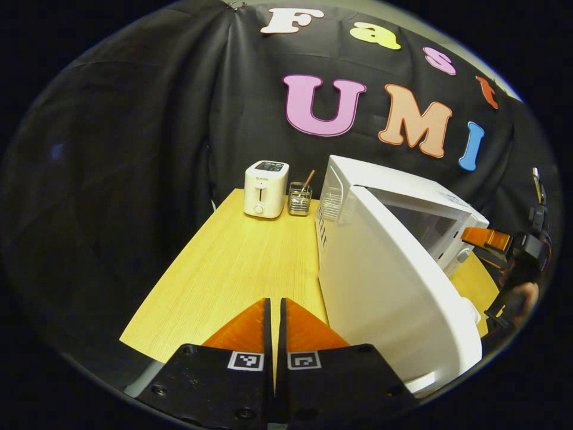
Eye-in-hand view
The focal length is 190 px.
I'd like the distance from the camera to the bench at (234, 269). Answer in a sentence.

From the lens, the bench at (234, 269) is about 38.5 centimetres away.

the surface at (421, 181) further from lens than the microwave door at (396, 292)
Yes or no?

yes

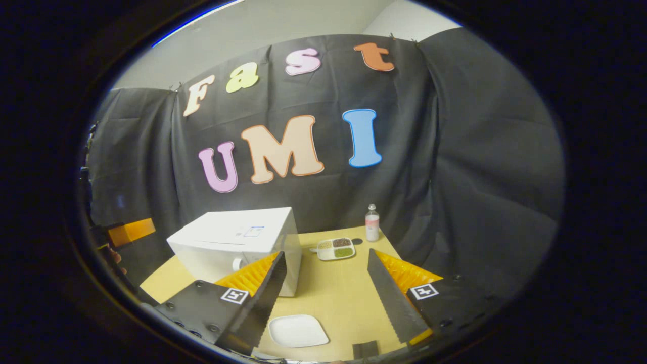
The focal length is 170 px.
I'd like the distance from the camera to the microwave oven at (237, 242). Answer in a sentence.

From the lens, the microwave oven at (237, 242) is about 36.1 centimetres away.

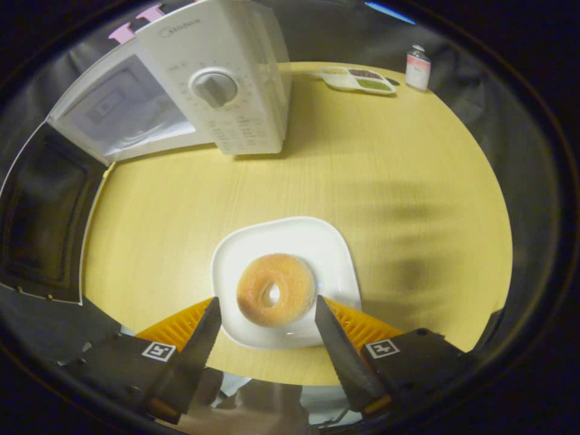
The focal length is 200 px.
I'd like the distance from the camera to the glazed doughnut at (275, 289). Answer in a sentence.

From the lens, the glazed doughnut at (275, 289) is about 16.6 centimetres away.

